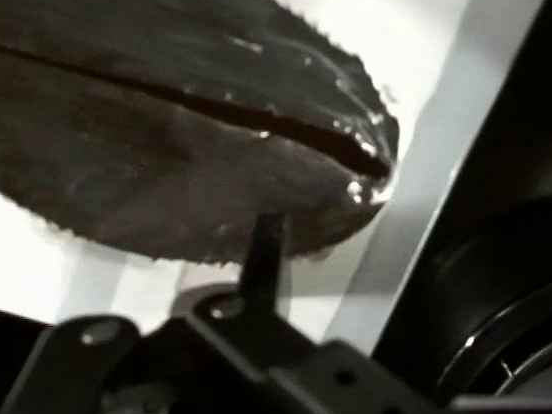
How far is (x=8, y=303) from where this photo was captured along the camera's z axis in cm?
16.6

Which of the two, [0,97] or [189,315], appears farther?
[0,97]

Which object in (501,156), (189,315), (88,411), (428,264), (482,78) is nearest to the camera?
(88,411)

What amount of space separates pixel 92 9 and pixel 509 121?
0.643 feet

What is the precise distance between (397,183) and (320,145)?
0.02 meters

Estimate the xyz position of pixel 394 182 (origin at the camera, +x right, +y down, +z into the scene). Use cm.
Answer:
(2.5, -0.5, 15.0)

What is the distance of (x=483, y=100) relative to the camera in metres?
0.14

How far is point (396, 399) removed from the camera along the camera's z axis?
89 mm

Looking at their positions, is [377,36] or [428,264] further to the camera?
[428,264]

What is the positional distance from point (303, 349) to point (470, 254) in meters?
0.23

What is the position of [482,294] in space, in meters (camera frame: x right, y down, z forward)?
(0.093, 0.039, 0.323)

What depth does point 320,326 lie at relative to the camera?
164 mm

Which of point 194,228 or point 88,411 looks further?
point 194,228

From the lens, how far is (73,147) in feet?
0.50

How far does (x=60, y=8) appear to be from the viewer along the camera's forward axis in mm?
139

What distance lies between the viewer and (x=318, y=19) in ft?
0.45

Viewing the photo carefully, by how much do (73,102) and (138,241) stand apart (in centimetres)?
3.2

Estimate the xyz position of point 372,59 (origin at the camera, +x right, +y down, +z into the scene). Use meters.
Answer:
(0.019, -0.028, 0.139)

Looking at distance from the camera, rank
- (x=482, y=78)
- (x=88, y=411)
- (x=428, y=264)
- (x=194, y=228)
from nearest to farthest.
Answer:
(x=88, y=411), (x=482, y=78), (x=194, y=228), (x=428, y=264)

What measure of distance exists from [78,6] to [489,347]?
24.9cm

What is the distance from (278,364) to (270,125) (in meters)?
0.06

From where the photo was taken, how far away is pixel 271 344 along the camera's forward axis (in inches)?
4.17

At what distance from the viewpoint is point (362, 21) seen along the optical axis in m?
0.14
